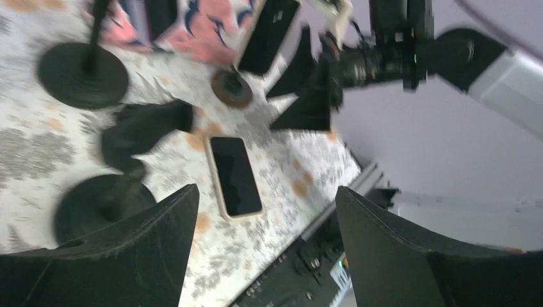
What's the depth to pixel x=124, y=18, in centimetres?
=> around 44.5 centimetres
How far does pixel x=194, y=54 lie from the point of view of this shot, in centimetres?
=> around 53.0 centimetres
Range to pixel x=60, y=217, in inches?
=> around 11.6 inches
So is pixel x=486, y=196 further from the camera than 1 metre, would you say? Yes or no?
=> no
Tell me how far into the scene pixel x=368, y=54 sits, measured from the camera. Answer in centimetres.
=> around 34.6 centimetres
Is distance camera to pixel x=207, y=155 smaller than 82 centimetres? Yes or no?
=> yes
